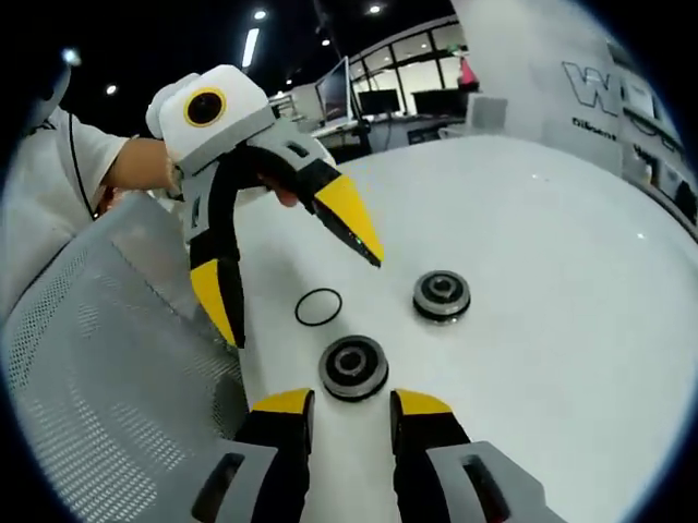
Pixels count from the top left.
the surface at (x=417, y=317) camera depth = 168mm
the surface at (x=527, y=289) to the surface at (x=521, y=135) straight line = 1936mm
estimated 3D distance, the surface at (x=417, y=317) to the surface at (x=494, y=312) = 63mm
depth at the surface at (x=527, y=289) = 157mm
the surface at (x=344, y=163) range from camera = 621mm
measured distance the surface at (x=437, y=284) to the surface at (x=481, y=104) = 1686mm
farther from camera (the surface at (x=481, y=104) vs the surface at (x=437, y=284)) = The surface at (x=481, y=104)
